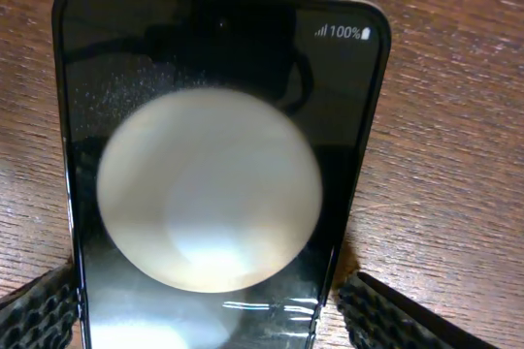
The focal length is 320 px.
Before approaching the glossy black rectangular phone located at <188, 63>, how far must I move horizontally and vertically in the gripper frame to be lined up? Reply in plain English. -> The in-plane displacement from the gripper axis to the glossy black rectangular phone located at <188, 63> amounts to 0.6 centimeters left and 6.3 centimeters up.
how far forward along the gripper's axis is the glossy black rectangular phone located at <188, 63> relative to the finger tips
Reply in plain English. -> Along the tool axis, the glossy black rectangular phone located at <188, 63> sits beyond the tool tip by 0.6 centimeters.
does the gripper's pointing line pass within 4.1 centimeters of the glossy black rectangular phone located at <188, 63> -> No.
